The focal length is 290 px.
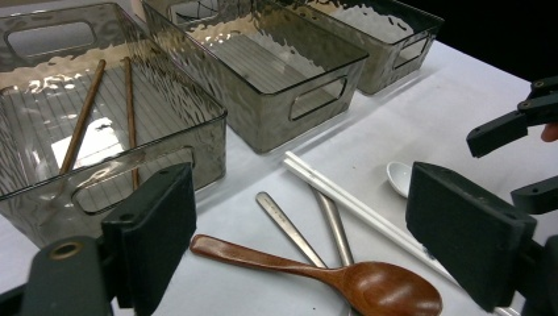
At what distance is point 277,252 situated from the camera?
0.231 meters

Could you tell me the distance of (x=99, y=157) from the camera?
0.273 metres

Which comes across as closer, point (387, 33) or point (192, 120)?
point (192, 120)

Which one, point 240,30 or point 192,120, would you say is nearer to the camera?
point 192,120

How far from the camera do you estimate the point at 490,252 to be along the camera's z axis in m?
0.066

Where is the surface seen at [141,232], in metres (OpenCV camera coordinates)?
(-0.030, 0.016, 0.062)

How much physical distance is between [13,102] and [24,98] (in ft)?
0.034

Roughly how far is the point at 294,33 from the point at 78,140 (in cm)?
28.9

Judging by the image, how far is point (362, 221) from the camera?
0.259 metres

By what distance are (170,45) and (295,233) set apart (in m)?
0.274

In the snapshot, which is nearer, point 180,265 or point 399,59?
point 180,265

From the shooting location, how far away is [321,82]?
0.931 ft

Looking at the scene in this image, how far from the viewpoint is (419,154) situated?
1.074 ft

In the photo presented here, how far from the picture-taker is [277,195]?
10.60 inches

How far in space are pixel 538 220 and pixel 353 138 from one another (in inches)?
7.78

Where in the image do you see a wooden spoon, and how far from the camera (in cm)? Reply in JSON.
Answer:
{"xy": [342, 279], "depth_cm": 20.2}

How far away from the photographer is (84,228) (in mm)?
200

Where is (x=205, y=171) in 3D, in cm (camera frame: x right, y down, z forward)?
(-6.4, 1.2, 25.0)
